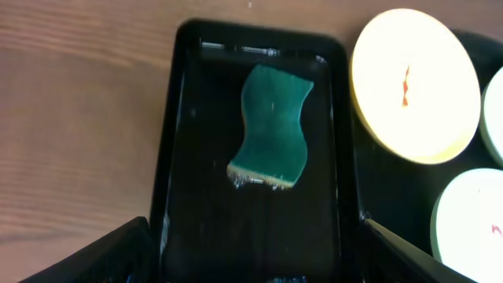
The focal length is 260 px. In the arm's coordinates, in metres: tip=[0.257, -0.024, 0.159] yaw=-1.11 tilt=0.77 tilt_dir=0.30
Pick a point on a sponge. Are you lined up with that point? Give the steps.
Sponge: pixel (270, 129)
Where the gripper would land, going straight down: (224, 225)
Gap right in the picture ≈ 0.040 m
Gap up in the picture ≈ 0.093 m
Picture right, in the arm's axes = (cos(yaw), sin(yaw)) = (cos(-1.11), sin(-1.11)) = (0.445, -0.896)
Picture up, in the arm's axes = (-sin(yaw), cos(yaw)) = (0.896, 0.445)
Move = gap right × picture right + gap up × picture up = 0.040 × (0.445, -0.896) + 0.093 × (0.896, 0.445) = (0.101, 0.006) m
Target = tip + move = (0.257, -0.024) + (0.101, 0.006) = (0.358, -0.018) m
Length of the move = √(0.101² + 0.006²) = 0.101 m
Lined up (within 0.02 m)? 0.101 ≥ 0.02, so no
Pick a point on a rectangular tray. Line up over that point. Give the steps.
Rectangular tray: pixel (181, 157)
Where the gripper would land, going straight down: (224, 225)
Gap right in the picture ≈ -0.048 m
Gap up in the picture ≈ 0.066 m
Picture right, in the arm's axes = (cos(yaw), sin(yaw)) = (cos(-1.11), sin(-1.11)) = (0.445, -0.896)
Picture up, in the arm's axes = (-sin(yaw), cos(yaw)) = (0.896, 0.445)
Move = gap right × picture right + gap up × picture up = -0.048 × (0.445, -0.896) + 0.066 × (0.896, 0.445) = (0.038, 0.072) m
Target = tip + move = (0.257, -0.024) + (0.038, 0.072) = (0.295, 0.048) m
Length of the move = √(0.038² + 0.072²) = 0.081 m
Already lined up (within 0.02 m)? 0.081 ≥ 0.02, so no
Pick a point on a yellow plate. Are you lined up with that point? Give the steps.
Yellow plate: pixel (415, 86)
Where the gripper would land, going straight down: (224, 225)
Gap right in the picture ≈ 0.224 m
Gap up in the picture ≈ 0.164 m
Picture right, in the arm's axes = (cos(yaw), sin(yaw)) = (cos(-1.11), sin(-1.11)) = (0.445, -0.896)
Picture up, in the arm's axes = (-sin(yaw), cos(yaw)) = (0.896, 0.445)
Move = gap right × picture right + gap up × picture up = 0.224 × (0.445, -0.896) + 0.164 × (0.896, 0.445) = (0.247, -0.128) m
Target = tip + move = (0.257, -0.024) + (0.247, -0.128) = (0.504, -0.152) m
Length of the move = √(0.247² + (-0.128)²) = 0.278 m
Lined up (within 0.02 m)? 0.278 ≥ 0.02, so no
